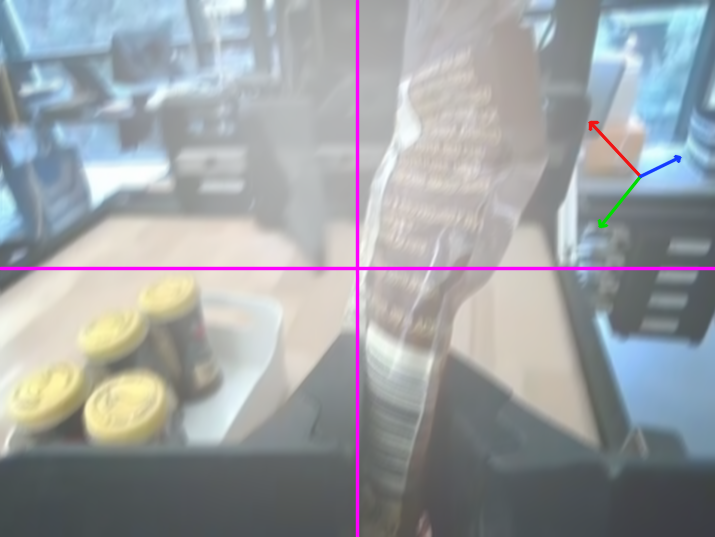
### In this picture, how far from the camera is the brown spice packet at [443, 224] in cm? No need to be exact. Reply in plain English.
Around 8cm.

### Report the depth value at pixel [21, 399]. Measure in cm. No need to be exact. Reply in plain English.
29cm, roughly.

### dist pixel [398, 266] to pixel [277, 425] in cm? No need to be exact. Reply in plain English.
3cm

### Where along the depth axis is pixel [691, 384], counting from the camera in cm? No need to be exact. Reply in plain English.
The camera is 161cm from pixel [691, 384].

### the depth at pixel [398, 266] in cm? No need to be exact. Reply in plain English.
It's about 8cm away.

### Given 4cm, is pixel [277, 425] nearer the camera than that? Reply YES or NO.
NO

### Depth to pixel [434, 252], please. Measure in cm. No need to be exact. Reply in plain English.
Roughly 8cm.

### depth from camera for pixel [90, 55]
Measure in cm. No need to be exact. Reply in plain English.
Maybe 326cm.

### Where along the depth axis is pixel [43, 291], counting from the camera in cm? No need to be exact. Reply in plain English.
62cm, roughly.

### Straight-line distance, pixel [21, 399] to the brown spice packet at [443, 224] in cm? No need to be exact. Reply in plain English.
approx 33cm

